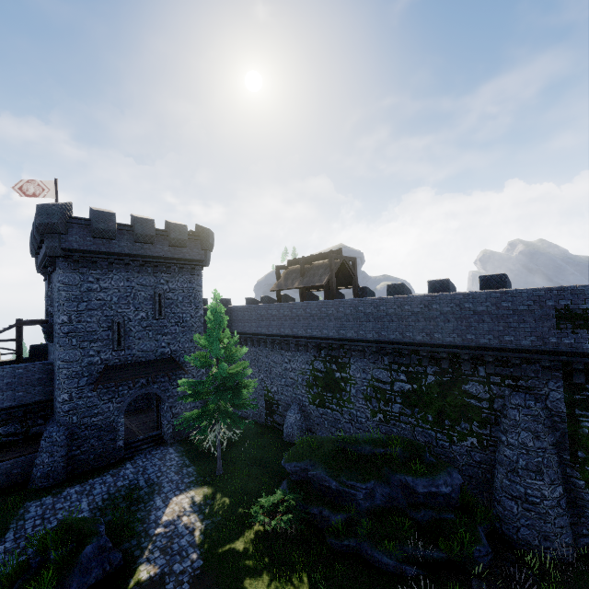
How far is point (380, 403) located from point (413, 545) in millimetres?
7487

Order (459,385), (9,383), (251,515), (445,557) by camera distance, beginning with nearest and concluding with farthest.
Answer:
1. (445,557)
2. (251,515)
3. (459,385)
4. (9,383)

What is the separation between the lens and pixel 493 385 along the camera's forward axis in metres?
13.7

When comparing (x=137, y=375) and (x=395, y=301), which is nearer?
(x=395, y=301)

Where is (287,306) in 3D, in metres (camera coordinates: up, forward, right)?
(-0.91, 23.27, -0.55)

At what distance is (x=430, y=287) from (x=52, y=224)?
79.5 ft

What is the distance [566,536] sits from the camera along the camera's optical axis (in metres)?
11.1

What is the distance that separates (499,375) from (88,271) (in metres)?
24.8

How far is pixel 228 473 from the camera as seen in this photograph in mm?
17641

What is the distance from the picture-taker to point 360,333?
18406 mm

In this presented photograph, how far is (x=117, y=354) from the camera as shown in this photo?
2080 centimetres

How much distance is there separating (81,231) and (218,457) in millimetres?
16887

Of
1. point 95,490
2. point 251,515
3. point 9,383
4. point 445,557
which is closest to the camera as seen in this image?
point 445,557

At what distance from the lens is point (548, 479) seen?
1152 cm

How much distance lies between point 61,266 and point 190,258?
8.44m

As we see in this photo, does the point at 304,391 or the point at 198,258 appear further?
the point at 198,258

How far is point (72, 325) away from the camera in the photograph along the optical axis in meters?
19.1

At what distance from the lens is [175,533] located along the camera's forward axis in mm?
12906

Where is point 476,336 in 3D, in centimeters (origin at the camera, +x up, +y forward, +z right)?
(-196, 1380, 852)

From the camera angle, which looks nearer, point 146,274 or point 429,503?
point 429,503

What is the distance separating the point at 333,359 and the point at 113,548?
1439 centimetres

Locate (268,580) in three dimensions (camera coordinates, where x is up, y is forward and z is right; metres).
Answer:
(-10.29, 10.61, -0.94)

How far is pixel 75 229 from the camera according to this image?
19.2 meters
